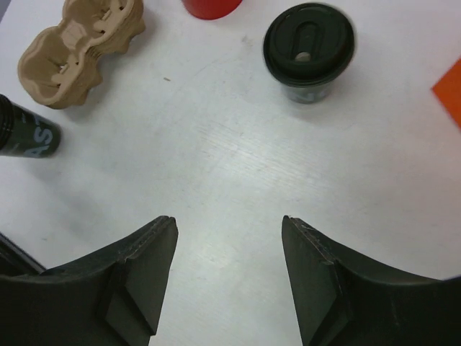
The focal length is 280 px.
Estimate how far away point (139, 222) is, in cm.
40.8
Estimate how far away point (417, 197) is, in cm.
32.2
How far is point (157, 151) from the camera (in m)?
0.416
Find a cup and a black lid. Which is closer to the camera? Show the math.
Cup: pixel (27, 135), depth: about 39.6 cm
Black lid: pixel (310, 42), depth: about 27.1 cm
Comparison: 27.1 < 39.6
Answer: black lid
